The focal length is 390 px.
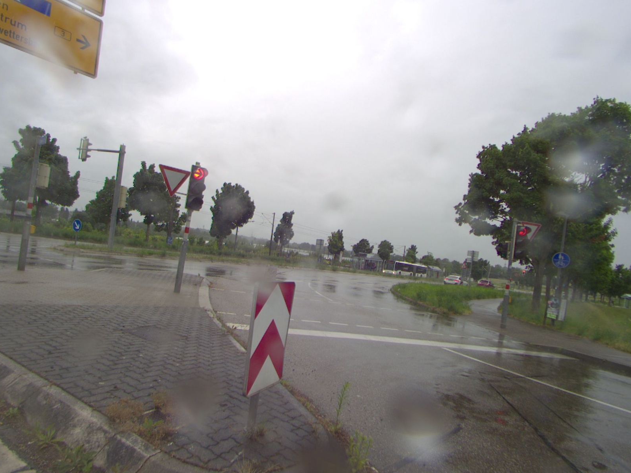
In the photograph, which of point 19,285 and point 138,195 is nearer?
point 19,285

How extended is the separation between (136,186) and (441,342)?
40283 millimetres

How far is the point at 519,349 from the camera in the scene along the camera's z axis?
33.2ft

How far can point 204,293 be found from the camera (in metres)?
11.0

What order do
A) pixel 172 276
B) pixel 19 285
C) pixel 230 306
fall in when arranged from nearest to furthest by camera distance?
pixel 19 285 < pixel 230 306 < pixel 172 276

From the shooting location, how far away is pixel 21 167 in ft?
113

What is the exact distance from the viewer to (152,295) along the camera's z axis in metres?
9.07

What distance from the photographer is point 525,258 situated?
44.6ft

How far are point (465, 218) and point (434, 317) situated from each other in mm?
7158

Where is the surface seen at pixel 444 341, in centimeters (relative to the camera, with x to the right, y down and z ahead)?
(305, 241, 937)

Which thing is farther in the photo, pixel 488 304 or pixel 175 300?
pixel 488 304

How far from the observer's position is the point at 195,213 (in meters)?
9.98

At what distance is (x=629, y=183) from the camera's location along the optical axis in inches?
691

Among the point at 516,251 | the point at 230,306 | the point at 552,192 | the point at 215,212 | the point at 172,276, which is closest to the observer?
the point at 230,306

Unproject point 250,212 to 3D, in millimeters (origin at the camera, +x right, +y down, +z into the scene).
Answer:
(-8599, -3024, 50932)

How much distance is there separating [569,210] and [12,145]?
145 feet

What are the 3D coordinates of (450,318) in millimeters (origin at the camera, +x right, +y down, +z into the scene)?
(5462, 3216, 16020)

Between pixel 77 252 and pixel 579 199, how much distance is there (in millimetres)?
22225

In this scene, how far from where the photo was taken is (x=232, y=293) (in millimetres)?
12139

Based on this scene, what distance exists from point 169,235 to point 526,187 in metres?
43.1

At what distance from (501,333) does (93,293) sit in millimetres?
12033

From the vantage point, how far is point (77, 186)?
123 feet

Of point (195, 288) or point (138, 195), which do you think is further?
point (138, 195)
